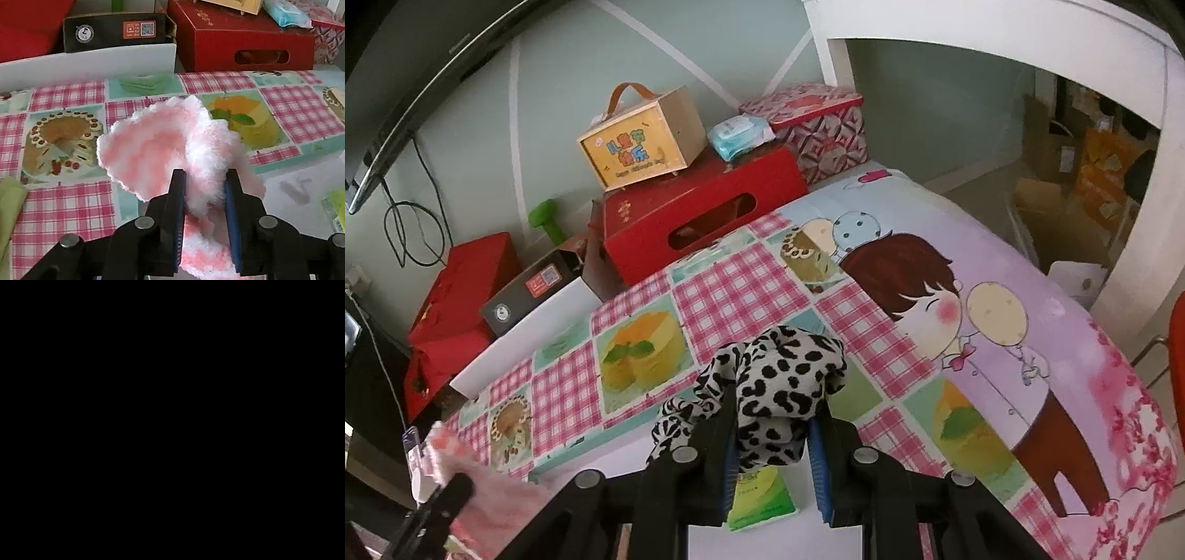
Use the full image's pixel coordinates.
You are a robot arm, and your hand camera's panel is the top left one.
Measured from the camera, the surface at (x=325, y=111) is 0.363 meters away.
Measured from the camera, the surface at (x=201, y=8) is 0.517 meters away.
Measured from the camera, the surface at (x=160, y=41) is 0.407 meters away.
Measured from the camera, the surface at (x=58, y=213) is 0.235 meters away.
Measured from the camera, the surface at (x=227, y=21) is 0.479 meters away.
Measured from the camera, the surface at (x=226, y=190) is 0.099 meters away.
